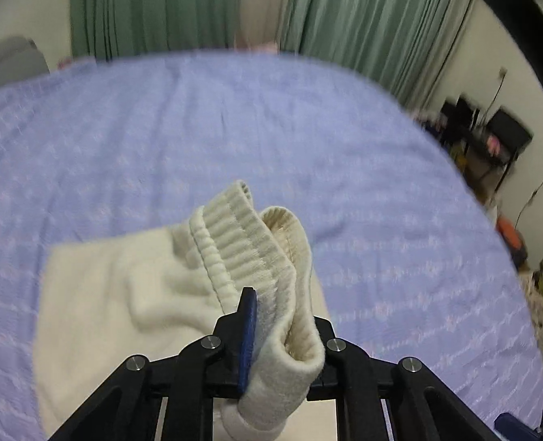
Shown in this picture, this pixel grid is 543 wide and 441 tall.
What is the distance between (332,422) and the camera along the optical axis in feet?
0.57

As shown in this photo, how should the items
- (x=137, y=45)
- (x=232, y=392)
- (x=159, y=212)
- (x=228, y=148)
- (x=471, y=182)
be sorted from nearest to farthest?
(x=232, y=392), (x=159, y=212), (x=228, y=148), (x=137, y=45), (x=471, y=182)

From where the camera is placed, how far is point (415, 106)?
199.1 centimetres

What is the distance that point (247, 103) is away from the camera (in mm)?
558

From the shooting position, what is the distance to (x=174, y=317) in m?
0.20

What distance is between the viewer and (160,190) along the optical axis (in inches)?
12.92

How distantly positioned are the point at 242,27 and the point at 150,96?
138.9 centimetres

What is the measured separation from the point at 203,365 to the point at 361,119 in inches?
28.48

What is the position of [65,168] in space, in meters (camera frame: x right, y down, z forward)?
(-0.370, -0.099, 0.327)

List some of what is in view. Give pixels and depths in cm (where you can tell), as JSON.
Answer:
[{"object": "ribbed waistband", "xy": [246, 242]}, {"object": "pants", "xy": [116, 290], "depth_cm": 21.3}]

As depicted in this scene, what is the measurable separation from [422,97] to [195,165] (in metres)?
2.50

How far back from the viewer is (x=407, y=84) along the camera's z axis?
5.975 ft

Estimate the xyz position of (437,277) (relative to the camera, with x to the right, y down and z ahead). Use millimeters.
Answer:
(262, 86, 322)

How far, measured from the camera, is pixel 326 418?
0.576 ft

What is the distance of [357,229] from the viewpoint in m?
0.35

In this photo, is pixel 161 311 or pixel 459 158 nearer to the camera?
pixel 161 311

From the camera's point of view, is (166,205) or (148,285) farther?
(166,205)

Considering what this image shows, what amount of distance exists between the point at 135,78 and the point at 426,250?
92.7 centimetres
